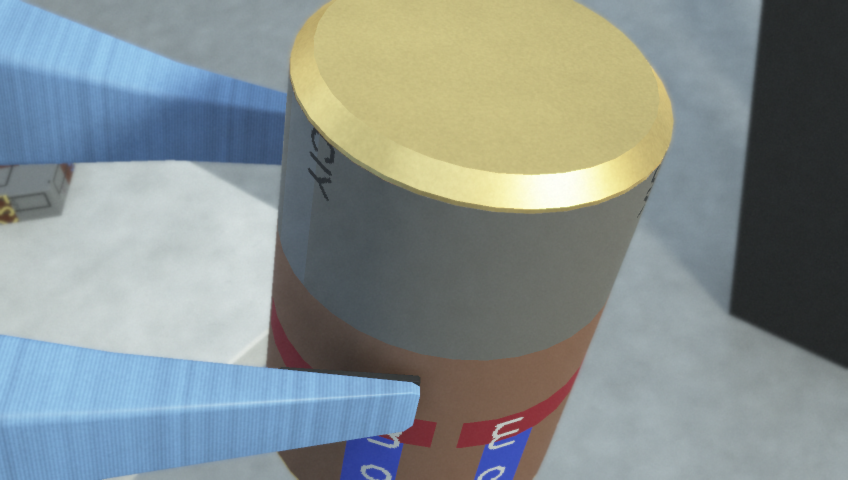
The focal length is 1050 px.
- viewer distance to the can at [457, 218]: 0.18 m
- greater camera distance (pixel [72, 166], pixel [475, 273]): Pixel [72, 166]
- distance between the can at [457, 218] and pixel [16, 213]: 0.74 m
- pixel [780, 230] depth estimate: 1.58 m
